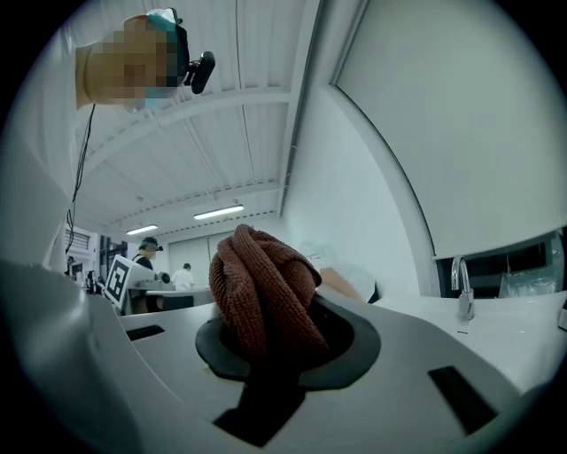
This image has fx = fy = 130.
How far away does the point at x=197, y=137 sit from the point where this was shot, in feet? About 4.6 feet
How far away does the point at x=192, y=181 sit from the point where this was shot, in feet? About 7.0 feet
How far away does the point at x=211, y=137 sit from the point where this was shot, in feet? About 4.8 feet
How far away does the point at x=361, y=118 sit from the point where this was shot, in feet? About 2.4 feet
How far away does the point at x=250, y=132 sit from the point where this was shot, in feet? About 5.2 feet
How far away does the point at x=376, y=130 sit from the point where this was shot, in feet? About 2.3 feet
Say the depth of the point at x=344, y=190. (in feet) About 3.2 feet
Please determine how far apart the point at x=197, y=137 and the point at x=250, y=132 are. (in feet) About 2.4 feet
